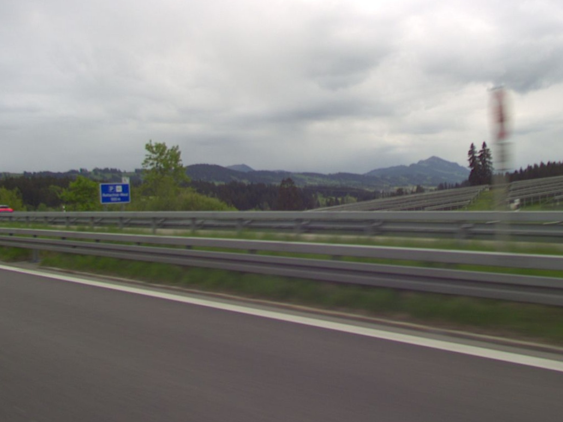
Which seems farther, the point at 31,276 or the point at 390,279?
the point at 31,276

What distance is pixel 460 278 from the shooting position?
6.74 meters

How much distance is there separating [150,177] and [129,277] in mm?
56158

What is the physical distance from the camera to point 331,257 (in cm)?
934

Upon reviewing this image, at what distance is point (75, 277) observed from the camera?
12.7 m

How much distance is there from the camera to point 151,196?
6888 centimetres

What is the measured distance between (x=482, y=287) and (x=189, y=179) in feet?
210

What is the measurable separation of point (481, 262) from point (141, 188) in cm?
6538

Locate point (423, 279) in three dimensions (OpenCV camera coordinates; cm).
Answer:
(189, 88, 712)

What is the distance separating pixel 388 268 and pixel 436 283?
2.52 ft

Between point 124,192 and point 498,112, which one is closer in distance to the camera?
point 498,112

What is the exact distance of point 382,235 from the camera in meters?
10.9

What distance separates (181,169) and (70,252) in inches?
2197

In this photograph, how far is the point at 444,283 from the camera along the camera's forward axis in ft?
22.6

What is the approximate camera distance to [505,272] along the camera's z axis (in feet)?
20.9

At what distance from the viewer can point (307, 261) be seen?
854 centimetres

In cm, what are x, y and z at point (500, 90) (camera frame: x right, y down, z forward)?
(311, -167, 753)

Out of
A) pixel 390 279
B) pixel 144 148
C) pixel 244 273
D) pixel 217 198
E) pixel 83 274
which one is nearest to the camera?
pixel 390 279

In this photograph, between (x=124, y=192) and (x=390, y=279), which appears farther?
(x=124, y=192)

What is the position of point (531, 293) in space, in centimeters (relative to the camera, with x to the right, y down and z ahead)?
(286, 92, 611)

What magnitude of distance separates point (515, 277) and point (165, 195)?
55.2 meters

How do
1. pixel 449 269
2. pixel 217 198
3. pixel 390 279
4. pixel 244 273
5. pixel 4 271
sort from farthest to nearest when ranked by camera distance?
pixel 217 198, pixel 4 271, pixel 244 273, pixel 390 279, pixel 449 269

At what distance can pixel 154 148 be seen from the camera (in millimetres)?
68575
